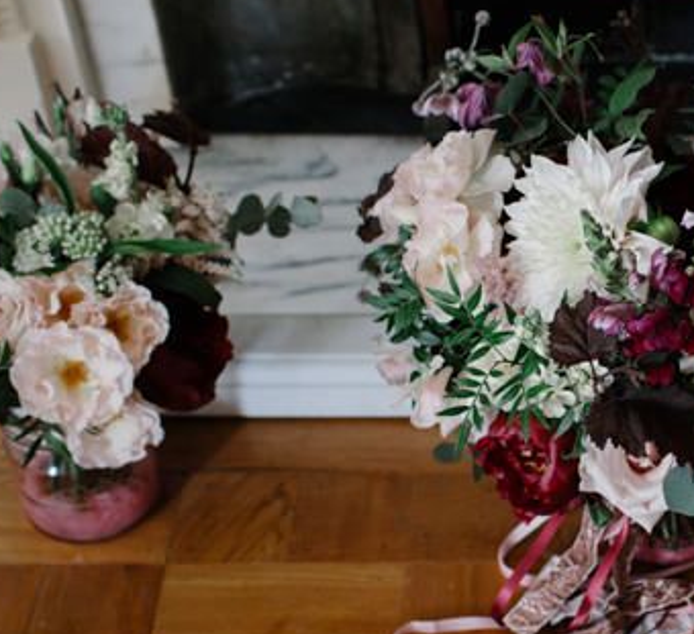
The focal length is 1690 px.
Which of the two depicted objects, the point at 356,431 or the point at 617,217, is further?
the point at 356,431

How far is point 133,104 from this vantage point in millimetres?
2162

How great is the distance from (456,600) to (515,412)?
32cm

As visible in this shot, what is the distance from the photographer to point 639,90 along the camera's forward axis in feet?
4.60

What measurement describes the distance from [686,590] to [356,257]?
1.95 feet

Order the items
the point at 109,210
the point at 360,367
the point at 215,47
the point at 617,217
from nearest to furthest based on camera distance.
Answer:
the point at 617,217 → the point at 109,210 → the point at 360,367 → the point at 215,47

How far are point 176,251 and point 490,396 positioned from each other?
0.31m

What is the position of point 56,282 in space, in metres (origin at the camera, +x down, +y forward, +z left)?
(-0.03, 1.48, 0.25)

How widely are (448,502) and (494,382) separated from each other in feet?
1.24

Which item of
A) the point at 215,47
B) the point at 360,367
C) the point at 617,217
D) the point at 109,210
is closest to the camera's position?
the point at 617,217

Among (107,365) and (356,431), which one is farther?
(356,431)

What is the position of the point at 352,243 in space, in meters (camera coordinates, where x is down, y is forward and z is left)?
(-0.09, 2.00, -0.01)

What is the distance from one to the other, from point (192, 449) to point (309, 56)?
58cm

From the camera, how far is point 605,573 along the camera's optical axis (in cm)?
158

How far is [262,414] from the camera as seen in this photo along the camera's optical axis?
6.14ft

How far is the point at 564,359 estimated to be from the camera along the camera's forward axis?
4.33 feet

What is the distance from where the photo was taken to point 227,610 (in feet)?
5.51

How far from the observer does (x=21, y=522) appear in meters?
1.79

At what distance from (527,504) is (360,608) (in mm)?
261

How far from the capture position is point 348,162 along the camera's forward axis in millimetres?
2121

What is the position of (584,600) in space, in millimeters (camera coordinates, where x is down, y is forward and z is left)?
(269, 1588, -225)

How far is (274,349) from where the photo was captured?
186 cm
